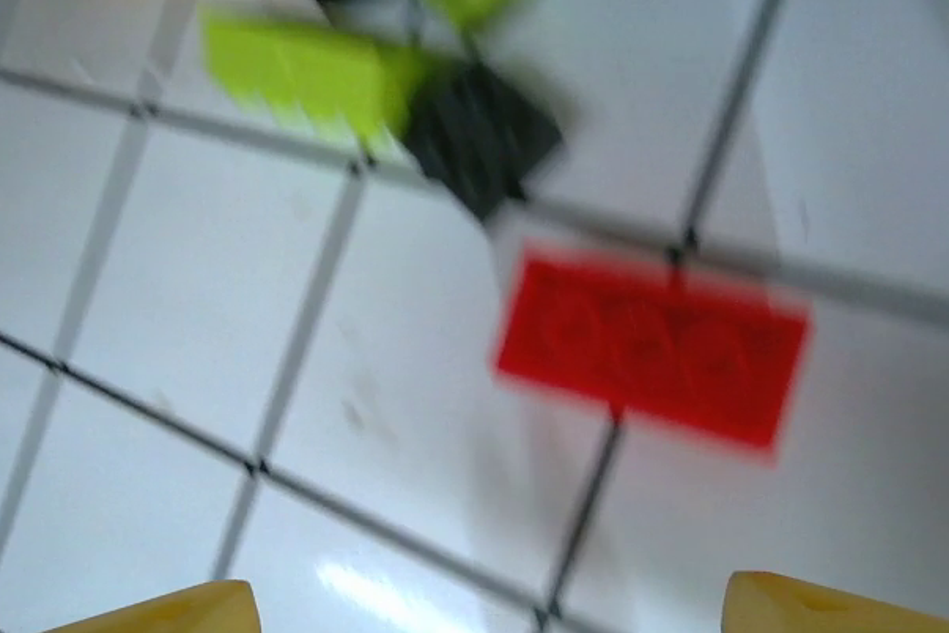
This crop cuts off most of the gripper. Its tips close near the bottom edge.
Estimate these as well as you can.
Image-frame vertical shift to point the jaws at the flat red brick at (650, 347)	Up.
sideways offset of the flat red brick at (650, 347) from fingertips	37 millimeters right.
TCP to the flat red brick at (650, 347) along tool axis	59 millimeters.
